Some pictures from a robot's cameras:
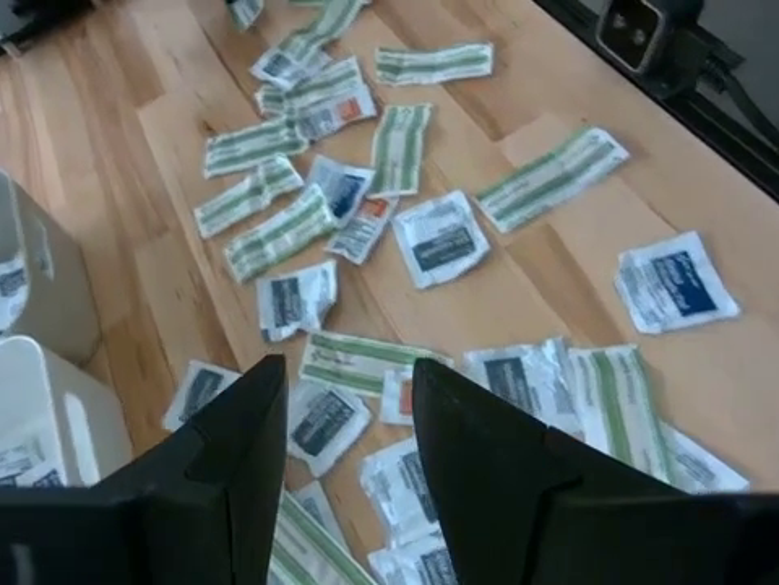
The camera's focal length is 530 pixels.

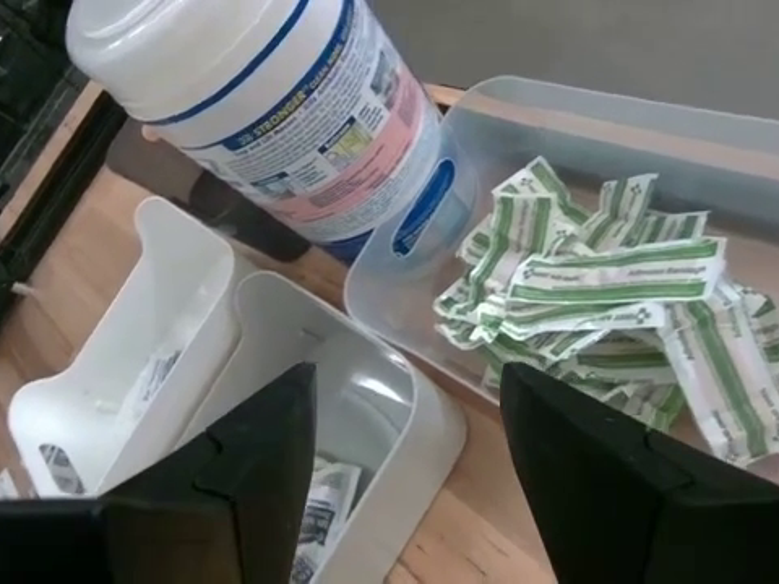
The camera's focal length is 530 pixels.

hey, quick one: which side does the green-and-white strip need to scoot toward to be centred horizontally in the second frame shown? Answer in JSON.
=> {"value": "left"}
